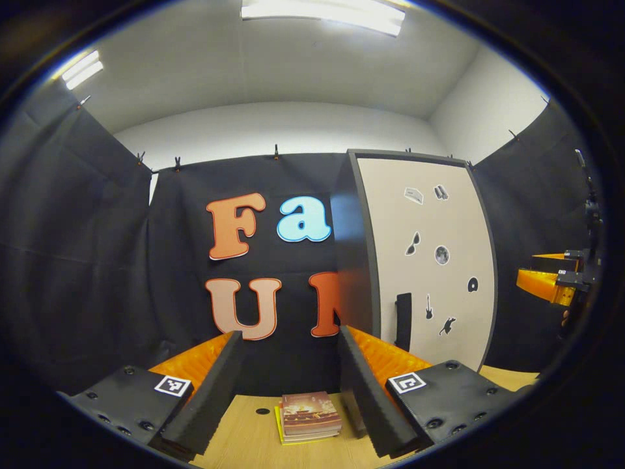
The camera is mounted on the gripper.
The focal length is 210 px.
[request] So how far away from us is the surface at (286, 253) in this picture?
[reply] Looks like 83.9 cm.
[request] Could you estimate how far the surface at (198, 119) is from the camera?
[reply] Its depth is about 169.9 cm.
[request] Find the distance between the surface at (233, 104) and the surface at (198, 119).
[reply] I'd say 44.6 cm.
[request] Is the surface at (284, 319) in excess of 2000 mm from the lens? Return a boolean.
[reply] false
